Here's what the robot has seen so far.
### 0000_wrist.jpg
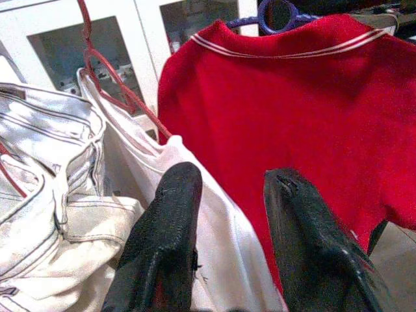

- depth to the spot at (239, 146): 39.1 cm
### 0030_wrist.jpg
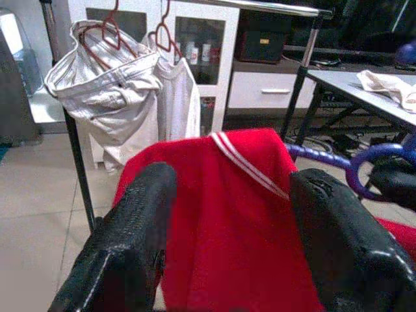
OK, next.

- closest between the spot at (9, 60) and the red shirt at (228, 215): The red shirt at (228, 215)
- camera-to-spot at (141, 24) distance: 107.4 cm
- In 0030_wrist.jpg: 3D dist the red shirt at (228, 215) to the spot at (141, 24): 108.3 cm
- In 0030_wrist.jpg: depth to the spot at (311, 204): 7.9 cm
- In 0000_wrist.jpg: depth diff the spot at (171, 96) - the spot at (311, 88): 10.2 cm
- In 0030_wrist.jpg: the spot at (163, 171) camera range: 8.9 cm
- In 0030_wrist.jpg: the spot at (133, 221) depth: 6.5 cm
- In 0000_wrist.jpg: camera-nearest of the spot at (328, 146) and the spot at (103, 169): The spot at (103, 169)
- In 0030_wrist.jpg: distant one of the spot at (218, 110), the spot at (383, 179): The spot at (218, 110)
